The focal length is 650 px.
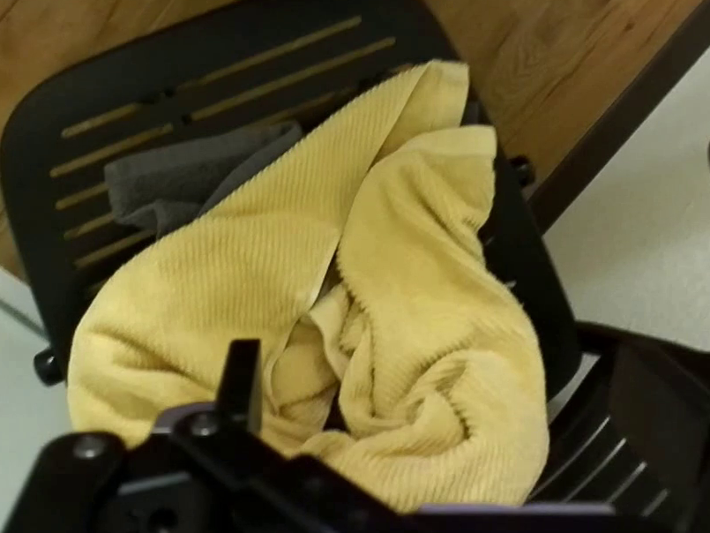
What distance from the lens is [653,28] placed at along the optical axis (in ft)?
3.89

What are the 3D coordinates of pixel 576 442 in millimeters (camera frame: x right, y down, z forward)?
(186, 149, 552)

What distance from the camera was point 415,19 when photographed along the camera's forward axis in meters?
0.56

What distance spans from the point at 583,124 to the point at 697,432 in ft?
3.79

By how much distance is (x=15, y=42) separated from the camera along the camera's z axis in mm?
937

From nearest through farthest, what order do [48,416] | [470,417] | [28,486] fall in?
1. [28,486]
2. [470,417]
3. [48,416]

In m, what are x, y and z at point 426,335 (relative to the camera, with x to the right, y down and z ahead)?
(0.059, 0.058, 0.541)

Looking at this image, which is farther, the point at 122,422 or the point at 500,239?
the point at 500,239

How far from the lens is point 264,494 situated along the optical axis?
3.50 inches

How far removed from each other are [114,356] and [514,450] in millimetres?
306

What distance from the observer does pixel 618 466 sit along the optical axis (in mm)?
517

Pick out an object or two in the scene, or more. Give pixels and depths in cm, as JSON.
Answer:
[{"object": "mustard-yellow cloth", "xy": [425, 258], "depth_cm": 57.5}]

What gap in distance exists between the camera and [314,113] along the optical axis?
56.1cm

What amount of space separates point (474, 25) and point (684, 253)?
1.692ft

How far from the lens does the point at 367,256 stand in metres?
0.56

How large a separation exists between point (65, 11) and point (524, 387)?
83.9 cm

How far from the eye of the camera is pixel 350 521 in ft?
0.28

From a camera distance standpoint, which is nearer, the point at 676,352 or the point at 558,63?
the point at 676,352
